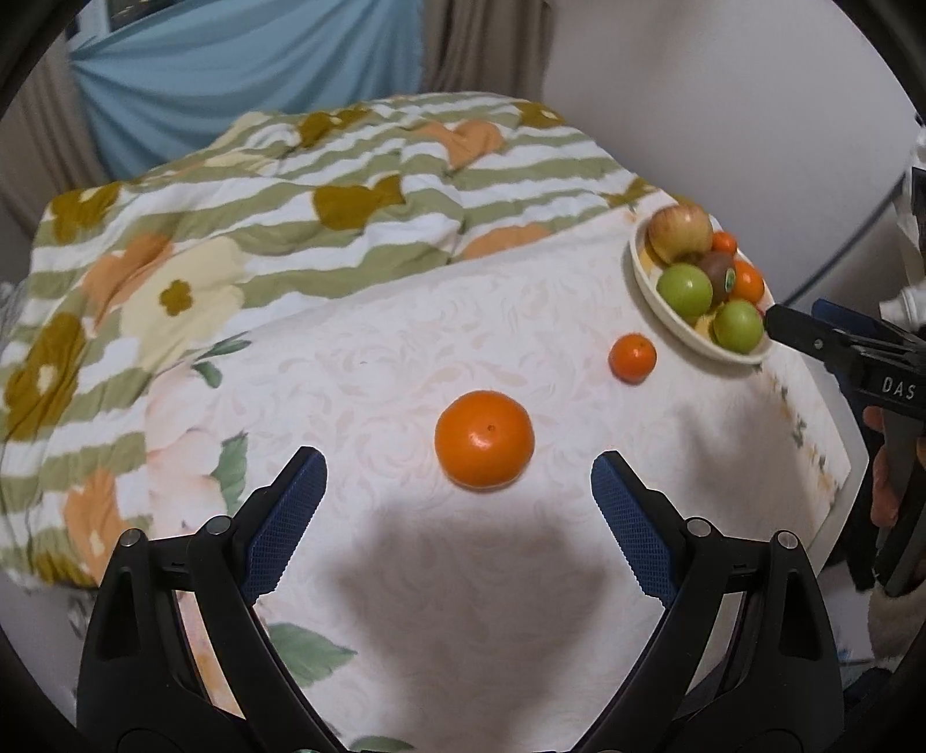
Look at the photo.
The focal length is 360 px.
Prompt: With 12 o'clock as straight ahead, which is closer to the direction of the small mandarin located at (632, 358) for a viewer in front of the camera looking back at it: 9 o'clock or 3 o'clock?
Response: 9 o'clock.

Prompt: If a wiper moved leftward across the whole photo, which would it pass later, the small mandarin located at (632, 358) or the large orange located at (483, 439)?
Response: The large orange.

